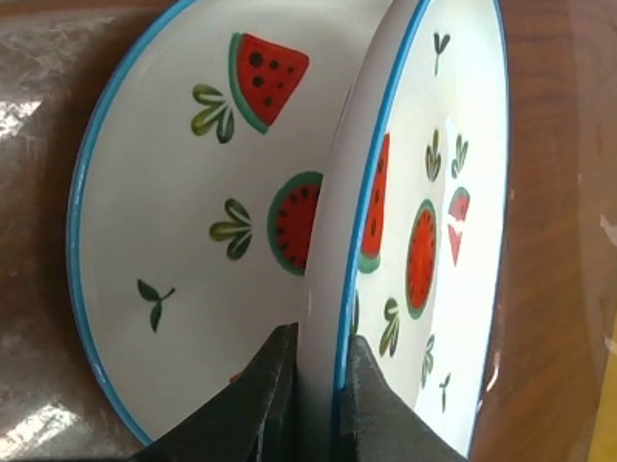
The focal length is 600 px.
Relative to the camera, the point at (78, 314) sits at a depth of 18.0cm.
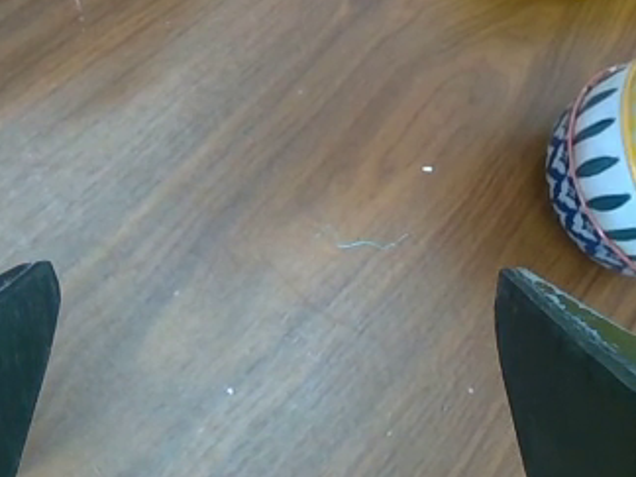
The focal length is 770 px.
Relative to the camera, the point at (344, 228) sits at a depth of 37.0cm.
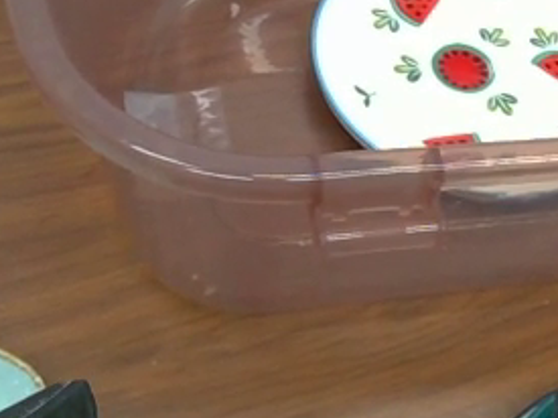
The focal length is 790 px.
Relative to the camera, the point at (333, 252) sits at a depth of 27.2cm.
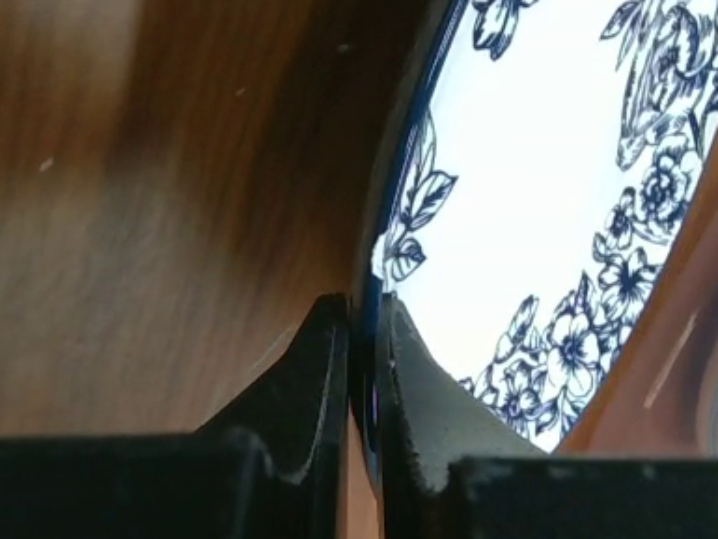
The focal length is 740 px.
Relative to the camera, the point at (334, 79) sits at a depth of 19.2cm.
